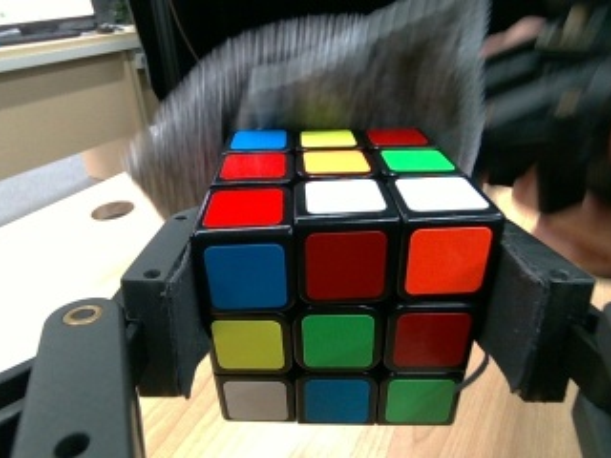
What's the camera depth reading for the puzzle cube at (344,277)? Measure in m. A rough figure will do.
0.08m
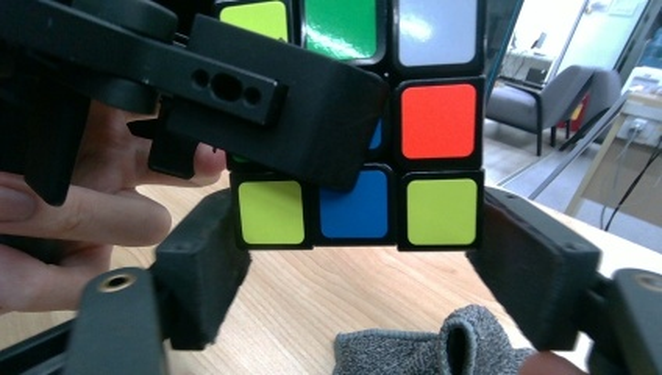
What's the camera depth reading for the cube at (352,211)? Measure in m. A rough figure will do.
0.09m
